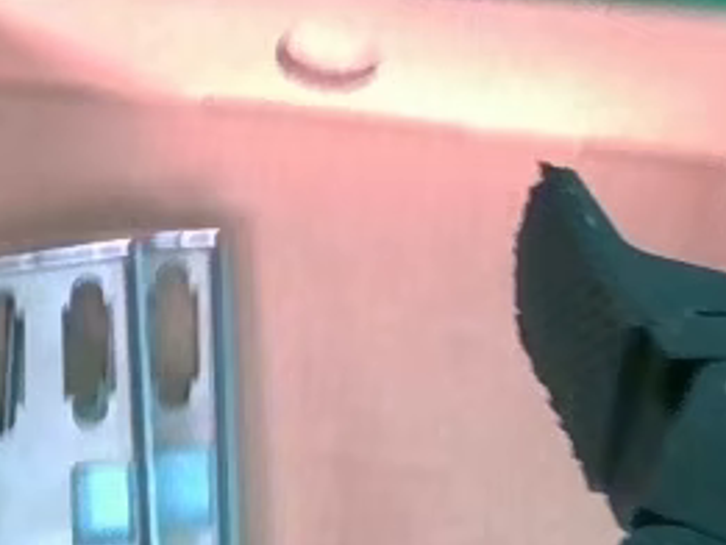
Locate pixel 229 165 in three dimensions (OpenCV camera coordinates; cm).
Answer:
(-3.1, -2.4, 27.3)

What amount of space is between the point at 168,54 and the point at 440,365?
0.09m

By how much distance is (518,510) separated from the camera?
247 mm

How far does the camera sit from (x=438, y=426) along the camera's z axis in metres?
0.25

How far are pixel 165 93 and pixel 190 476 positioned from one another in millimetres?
89

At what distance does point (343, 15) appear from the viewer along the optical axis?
9.50 inches

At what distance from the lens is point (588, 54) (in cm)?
24.8

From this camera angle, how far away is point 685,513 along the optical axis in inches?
4.06

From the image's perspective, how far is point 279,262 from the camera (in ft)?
0.87

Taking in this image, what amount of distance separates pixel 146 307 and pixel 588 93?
103 mm

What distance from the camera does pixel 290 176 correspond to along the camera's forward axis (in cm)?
27.3

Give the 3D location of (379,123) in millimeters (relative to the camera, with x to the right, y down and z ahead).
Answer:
(3, -34, 278)

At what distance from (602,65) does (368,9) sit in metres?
0.05

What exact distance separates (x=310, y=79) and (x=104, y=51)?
0.05 m

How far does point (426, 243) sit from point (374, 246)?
0.037ft

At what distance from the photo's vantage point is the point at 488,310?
26.3cm

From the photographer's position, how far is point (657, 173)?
276 mm

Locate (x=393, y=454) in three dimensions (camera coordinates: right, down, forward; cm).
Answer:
(0.5, 3.6, 25.0)
